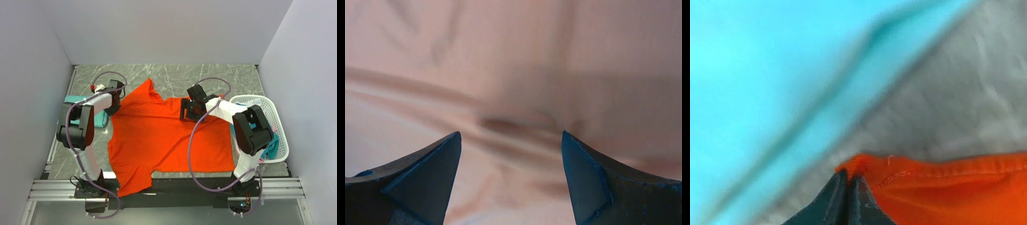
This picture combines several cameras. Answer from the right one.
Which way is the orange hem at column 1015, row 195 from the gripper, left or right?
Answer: right
